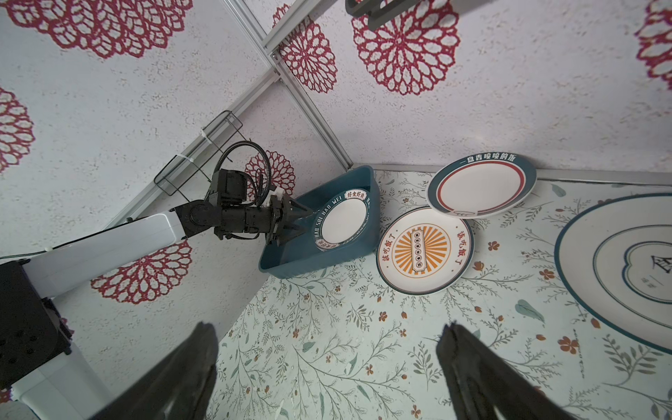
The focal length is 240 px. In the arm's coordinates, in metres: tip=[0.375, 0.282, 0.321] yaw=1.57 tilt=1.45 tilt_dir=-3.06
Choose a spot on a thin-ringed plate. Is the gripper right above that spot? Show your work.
Thin-ringed plate: at (599, 218)
Spot straight below the gripper: below the image
Offset right in the image ≈ 0.235 m
Offset up in the image ≈ 0.193 m
Image right, in the arm's axes = (cos(yaw), sin(yaw)) = (cos(1.57), sin(1.57)) = (0.001, 1.000)
Image up, in the arm's axes = (-sin(yaw), cos(yaw)) = (-1.000, 0.001)
Move = offset right × image right + offset up × image up = 0.235 × (0.001, 1.000) + 0.193 × (-1.000, 0.001) = (-0.193, 0.235) m
Target = tip + move = (0.375, 0.282) + (-0.193, 0.235) = (0.182, 0.517) m
Distance to move = √((-0.193)² + 0.235²) = 0.304 m
Lined up (within 0.02 m)? 0.304 ≥ 0.02, so no
